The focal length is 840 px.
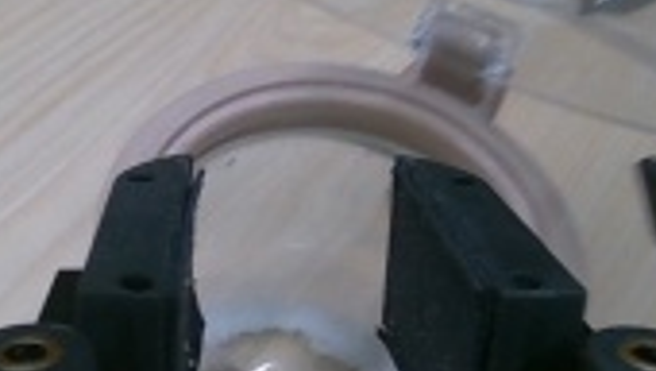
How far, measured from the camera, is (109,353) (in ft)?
0.250

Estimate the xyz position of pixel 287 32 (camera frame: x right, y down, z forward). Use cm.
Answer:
(-1.6, -5.5, 30.8)

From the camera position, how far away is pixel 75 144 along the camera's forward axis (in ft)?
0.850

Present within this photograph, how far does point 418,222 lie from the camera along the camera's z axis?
0.100m

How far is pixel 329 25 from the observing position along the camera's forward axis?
1.028 feet

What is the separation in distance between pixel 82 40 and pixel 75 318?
232mm

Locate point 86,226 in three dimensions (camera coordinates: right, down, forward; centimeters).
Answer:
(-7.1, 1.2, 24.0)

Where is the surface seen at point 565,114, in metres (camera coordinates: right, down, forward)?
(0.080, -0.024, 0.302)

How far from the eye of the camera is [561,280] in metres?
0.082

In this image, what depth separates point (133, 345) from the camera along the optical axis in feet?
0.250

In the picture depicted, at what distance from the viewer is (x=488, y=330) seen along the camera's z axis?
80 millimetres

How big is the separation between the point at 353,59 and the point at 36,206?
0.407 feet

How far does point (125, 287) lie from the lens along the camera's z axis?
0.258 ft

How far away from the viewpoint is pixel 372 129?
166 millimetres
